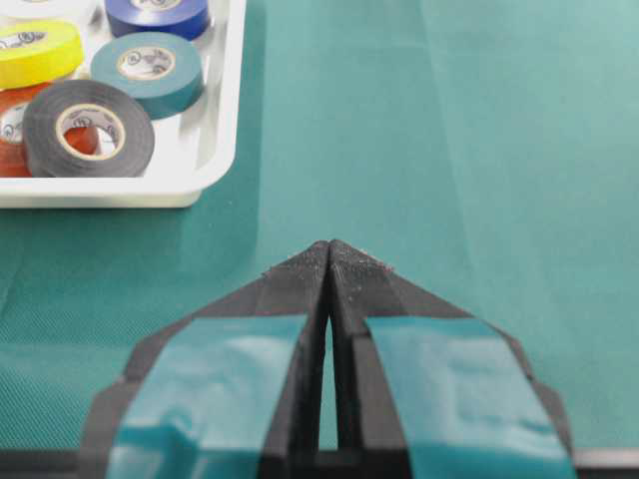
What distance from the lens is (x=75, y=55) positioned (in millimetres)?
420

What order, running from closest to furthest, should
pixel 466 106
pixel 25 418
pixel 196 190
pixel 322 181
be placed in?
pixel 25 418
pixel 196 190
pixel 322 181
pixel 466 106

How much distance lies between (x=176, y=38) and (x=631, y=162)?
1.015 feet

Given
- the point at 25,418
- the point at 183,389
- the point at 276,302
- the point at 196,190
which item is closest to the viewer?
the point at 183,389

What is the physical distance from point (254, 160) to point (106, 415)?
13.14 inches

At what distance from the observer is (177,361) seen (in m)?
0.07

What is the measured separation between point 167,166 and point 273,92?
0.10 meters

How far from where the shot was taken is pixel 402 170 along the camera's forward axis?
0.39m

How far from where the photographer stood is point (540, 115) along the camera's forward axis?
16.95 inches

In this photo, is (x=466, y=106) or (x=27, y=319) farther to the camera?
(x=466, y=106)

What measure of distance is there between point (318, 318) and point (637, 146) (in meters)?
0.39

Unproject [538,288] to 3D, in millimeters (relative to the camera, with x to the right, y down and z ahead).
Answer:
(120, 28, 331)

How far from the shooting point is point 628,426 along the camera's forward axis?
28.2 centimetres

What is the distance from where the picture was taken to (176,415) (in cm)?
5.9

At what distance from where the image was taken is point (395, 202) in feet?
1.22

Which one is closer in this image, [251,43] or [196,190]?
[196,190]

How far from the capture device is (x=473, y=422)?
0.06m

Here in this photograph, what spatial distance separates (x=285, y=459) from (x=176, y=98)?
0.37 metres

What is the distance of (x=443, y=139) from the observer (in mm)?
411

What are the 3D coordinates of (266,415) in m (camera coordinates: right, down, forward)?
(-0.004, 0.017, 0.060)

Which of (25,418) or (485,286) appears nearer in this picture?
(25,418)

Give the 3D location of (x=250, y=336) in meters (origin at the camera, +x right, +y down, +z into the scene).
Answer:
(-0.007, 0.012, 0.073)
